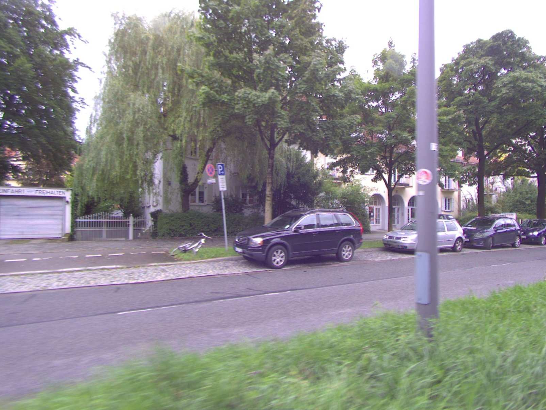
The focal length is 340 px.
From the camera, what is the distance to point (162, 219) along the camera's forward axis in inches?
738

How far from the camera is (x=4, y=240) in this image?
14989 mm

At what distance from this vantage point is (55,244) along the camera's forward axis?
14.0m

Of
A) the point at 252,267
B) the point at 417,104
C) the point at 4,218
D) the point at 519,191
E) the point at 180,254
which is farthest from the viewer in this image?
the point at 519,191

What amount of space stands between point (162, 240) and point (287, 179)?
26.7 ft

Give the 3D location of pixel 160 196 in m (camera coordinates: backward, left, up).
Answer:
(-22.06, 7.28, 0.50)

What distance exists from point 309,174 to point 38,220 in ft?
51.0

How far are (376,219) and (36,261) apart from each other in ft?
90.7

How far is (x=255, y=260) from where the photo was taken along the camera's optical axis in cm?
1108

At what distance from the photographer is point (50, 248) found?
41.0 ft

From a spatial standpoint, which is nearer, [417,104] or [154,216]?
[417,104]

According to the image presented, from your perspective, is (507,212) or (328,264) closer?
(328,264)

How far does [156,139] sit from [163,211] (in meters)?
4.35

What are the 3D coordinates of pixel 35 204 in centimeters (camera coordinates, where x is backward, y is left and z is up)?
(-1896, 1302, 1)

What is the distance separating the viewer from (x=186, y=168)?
2259cm

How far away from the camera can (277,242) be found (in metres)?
10.5

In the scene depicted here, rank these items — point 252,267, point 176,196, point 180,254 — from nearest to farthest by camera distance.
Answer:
1. point 252,267
2. point 180,254
3. point 176,196

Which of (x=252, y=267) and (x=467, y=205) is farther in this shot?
(x=467, y=205)

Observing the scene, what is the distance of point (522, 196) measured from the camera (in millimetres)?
37887

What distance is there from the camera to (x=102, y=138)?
50.3 feet

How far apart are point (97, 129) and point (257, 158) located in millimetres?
7654

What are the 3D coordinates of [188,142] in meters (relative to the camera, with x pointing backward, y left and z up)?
(-18.89, 4.68, 3.30)

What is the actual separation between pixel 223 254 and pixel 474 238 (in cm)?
1238
